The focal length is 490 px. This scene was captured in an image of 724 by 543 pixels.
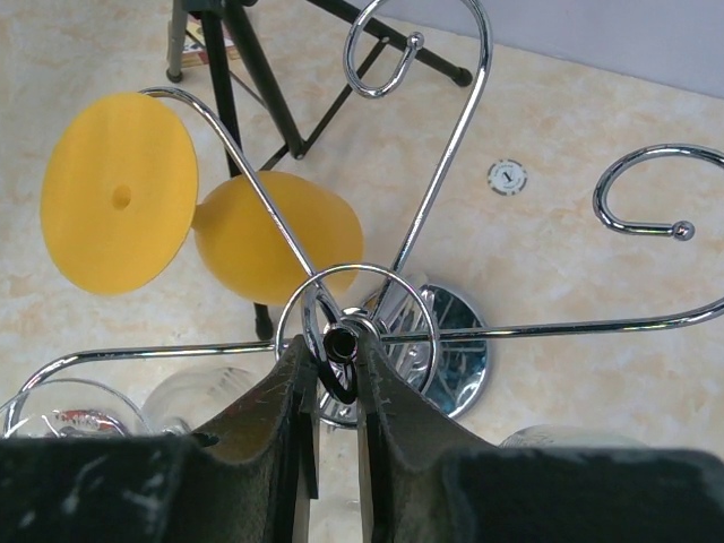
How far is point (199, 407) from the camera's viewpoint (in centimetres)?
49.5

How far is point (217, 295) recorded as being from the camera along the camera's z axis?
523 millimetres

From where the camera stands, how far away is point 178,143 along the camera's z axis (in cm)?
17.8

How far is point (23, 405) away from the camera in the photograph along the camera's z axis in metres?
0.51

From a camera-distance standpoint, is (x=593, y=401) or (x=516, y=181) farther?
(x=516, y=181)

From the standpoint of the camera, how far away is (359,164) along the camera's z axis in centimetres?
54.3

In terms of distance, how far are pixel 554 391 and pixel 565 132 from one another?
271 mm

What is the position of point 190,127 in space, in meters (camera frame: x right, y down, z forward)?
(-0.205, -0.173, 0.580)

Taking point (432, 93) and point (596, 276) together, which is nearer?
point (596, 276)

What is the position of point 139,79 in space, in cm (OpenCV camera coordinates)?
(-28.0, -24.1, 60.6)

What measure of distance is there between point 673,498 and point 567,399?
472 mm

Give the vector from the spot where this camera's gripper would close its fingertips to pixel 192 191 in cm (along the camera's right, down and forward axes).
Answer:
(-5.2, -5.0, 2.3)

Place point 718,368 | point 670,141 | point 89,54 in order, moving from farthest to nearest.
point 89,54 > point 670,141 > point 718,368

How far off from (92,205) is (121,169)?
0.059 feet

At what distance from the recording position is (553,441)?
1.468 feet

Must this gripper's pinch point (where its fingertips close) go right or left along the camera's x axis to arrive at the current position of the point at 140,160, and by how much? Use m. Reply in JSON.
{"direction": "left", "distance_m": 0.075}

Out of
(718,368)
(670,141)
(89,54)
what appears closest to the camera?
(718,368)

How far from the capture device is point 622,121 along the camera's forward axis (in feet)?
1.71

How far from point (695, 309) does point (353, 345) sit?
1.450 feet

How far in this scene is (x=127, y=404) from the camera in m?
0.49

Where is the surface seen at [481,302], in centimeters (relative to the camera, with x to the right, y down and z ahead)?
(11.9, 3.1, 49.1)

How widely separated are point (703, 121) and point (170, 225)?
56.0 centimetres

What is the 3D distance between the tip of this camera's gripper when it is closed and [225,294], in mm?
399

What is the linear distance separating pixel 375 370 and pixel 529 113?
1.647ft

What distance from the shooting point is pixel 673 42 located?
488mm

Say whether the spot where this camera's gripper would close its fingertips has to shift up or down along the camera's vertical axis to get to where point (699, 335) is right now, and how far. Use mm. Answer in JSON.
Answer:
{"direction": "down", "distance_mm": 38}

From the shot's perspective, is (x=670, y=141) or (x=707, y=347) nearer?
(x=707, y=347)
